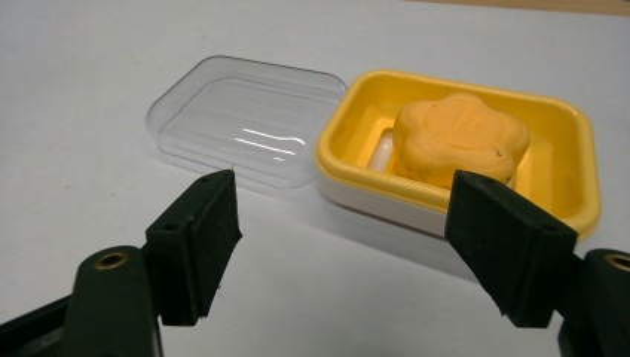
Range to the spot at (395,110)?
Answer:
about 8 inches
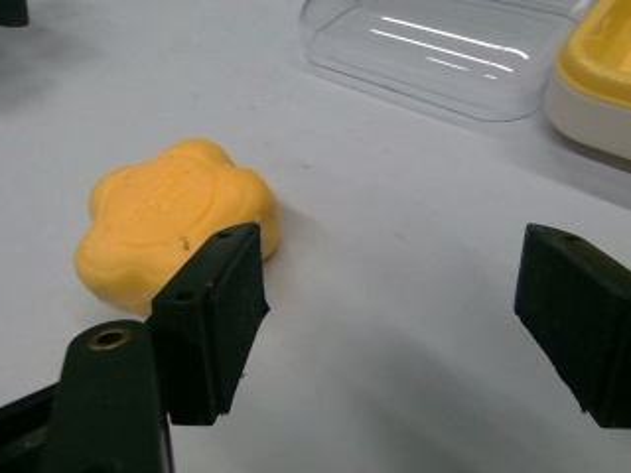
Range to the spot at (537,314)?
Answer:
about 3 inches
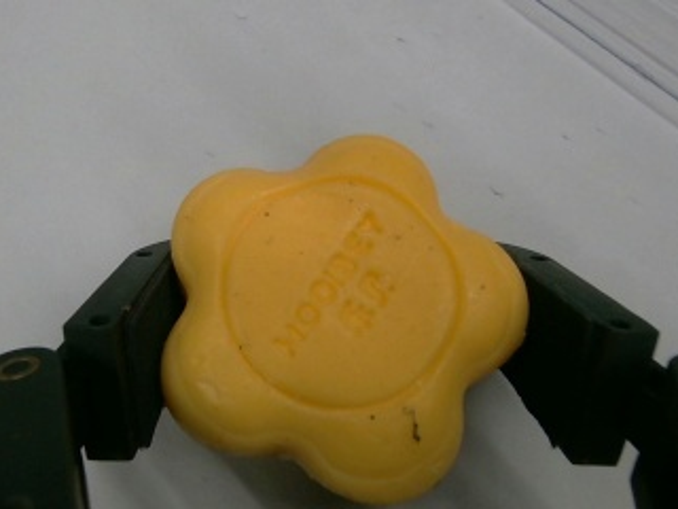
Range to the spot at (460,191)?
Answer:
about 5 inches
